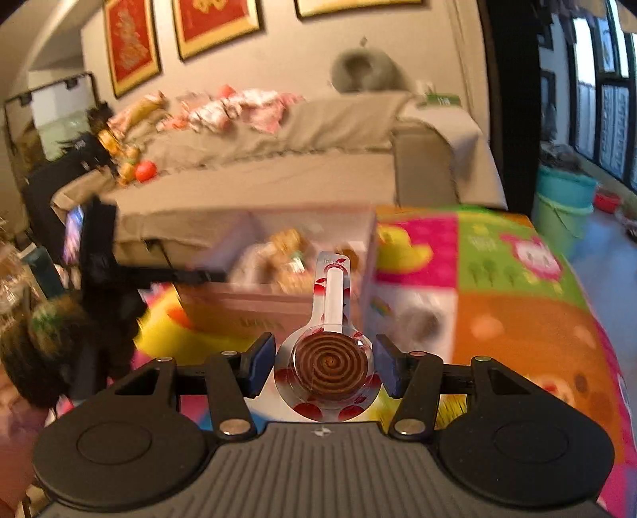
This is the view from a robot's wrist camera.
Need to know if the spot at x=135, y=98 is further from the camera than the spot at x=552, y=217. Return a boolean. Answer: true
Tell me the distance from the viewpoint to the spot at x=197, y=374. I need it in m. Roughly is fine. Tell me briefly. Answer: The range from the camera to the spot at x=197, y=374 is 0.08 metres.
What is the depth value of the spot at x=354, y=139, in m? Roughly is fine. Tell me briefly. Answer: From the viewpoint of this photo, the spot at x=354, y=139 is 1.38 metres away.
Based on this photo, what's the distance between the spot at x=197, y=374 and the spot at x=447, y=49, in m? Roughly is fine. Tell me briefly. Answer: A string stretched from the spot at x=197, y=374 to the spot at x=447, y=49 would measure 1.88 metres.
